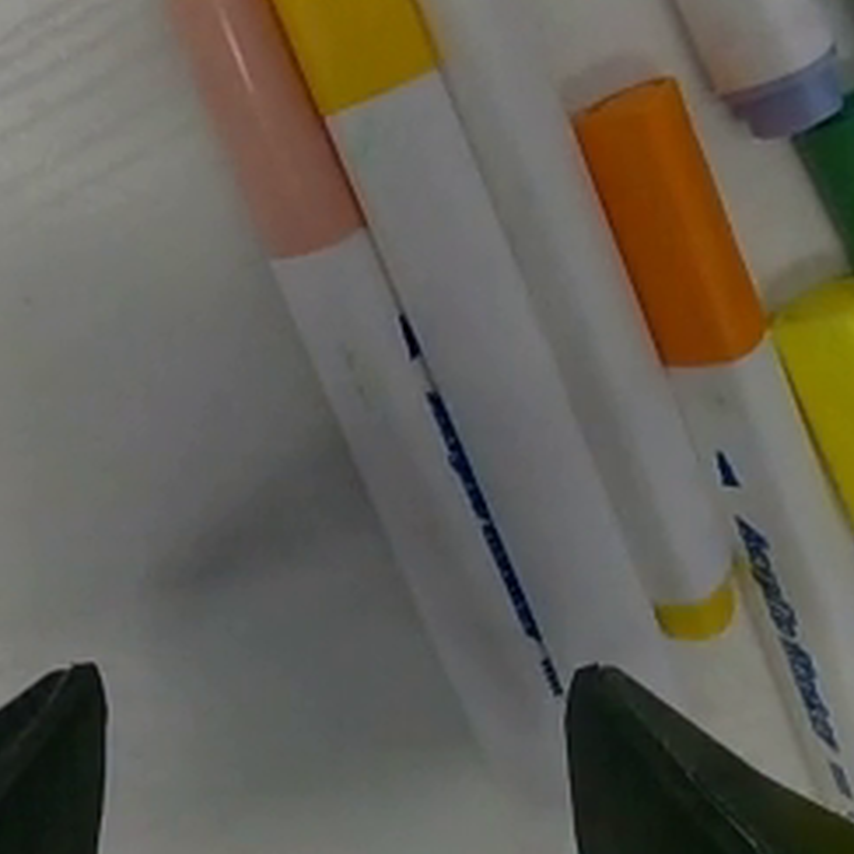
The breadth of the orange cap at <642, 152> is about 1 cm.
In the real scene, the pen group at <624, 467> and the orange cap at <642, 152> are separated by 3 cm, point to point.
The camera sees the pen group at a depth of 16 cm.
End to end, the orange cap at <642, 152> spans about 3 cm.
